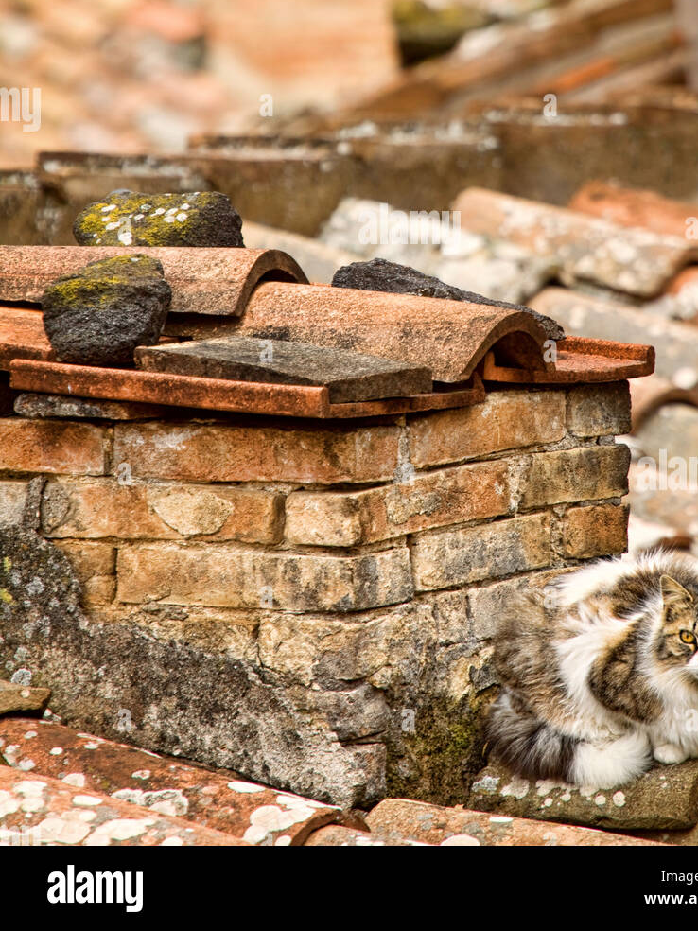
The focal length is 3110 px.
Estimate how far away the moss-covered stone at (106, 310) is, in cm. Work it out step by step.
Opposite edges: (41, 302), (171, 302)
Real span ≈ 28.2 cm
Span in the image = 171 - 41 = 130 px
Distance from the camera = focal length * real span / span in the image = 3110 * 28.2 / 130 = 674.6 cm
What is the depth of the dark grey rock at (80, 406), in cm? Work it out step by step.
Opposite edges: (13, 405), (166, 409)
Real span ≈ 33.3 cm
Span in the image = sqrt((166 - 13)^2 + (409 - 405)^2) = 153 px
Distance from the camera = focal length * real span / span in the image = 3110 * 33.3 / 153 = 676.9 cm
